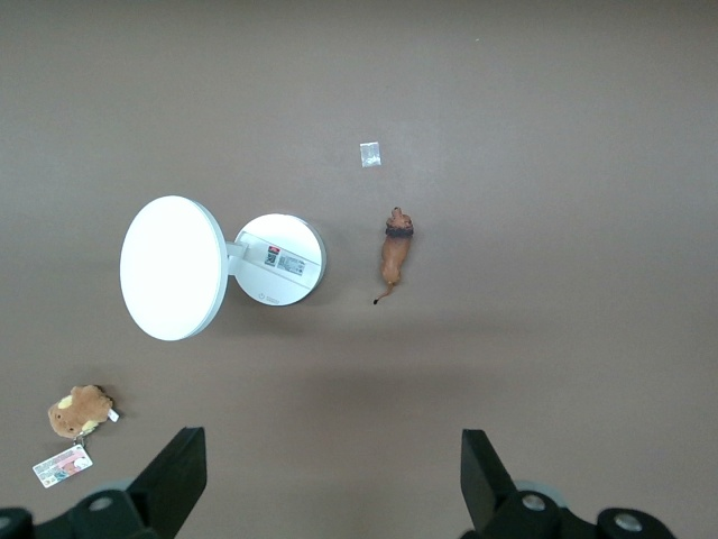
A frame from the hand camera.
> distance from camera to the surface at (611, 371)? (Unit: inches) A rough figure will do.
about 23 in
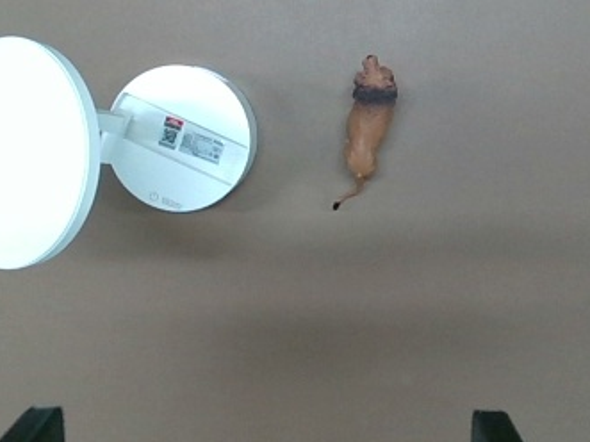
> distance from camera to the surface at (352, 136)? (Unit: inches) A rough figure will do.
about 20 in
